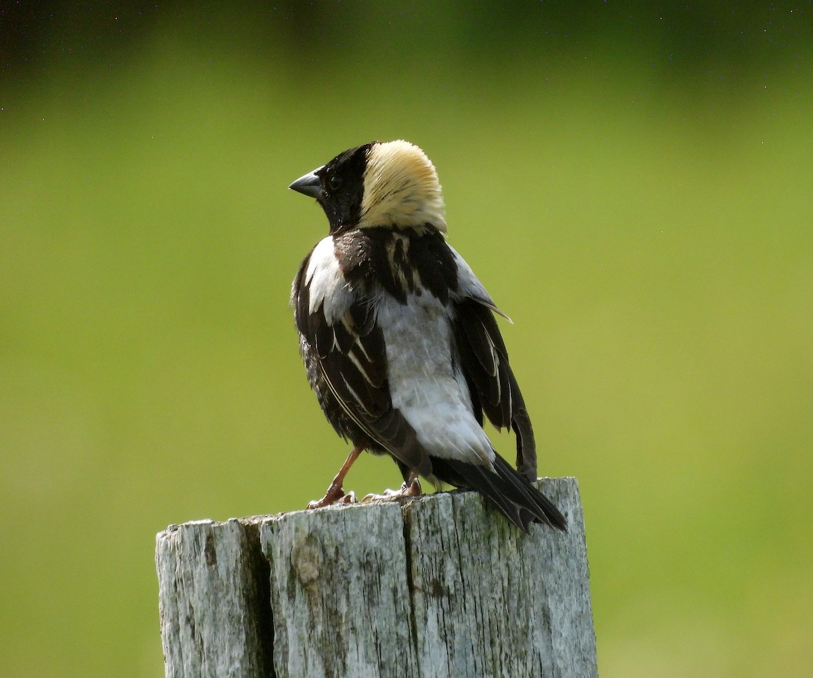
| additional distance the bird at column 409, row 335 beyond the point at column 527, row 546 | 0.091 m |
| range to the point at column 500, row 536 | 0.359 m |
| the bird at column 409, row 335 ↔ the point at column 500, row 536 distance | 0.110 m |
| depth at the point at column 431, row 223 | 0.512 m |
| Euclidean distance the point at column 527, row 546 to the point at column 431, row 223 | 0.183 m |
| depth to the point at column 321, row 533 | 0.349 m |
